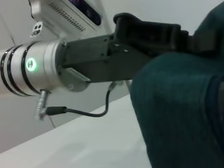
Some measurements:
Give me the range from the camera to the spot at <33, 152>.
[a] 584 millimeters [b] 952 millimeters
a
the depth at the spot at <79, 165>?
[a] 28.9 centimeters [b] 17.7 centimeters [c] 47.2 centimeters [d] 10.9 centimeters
c
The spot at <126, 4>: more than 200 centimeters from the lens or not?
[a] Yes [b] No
b
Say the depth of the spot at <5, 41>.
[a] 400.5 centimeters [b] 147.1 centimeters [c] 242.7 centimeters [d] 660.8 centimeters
b
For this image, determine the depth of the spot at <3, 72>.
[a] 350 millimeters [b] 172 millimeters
a
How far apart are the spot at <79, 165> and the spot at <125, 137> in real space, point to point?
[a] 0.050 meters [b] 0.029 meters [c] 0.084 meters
c
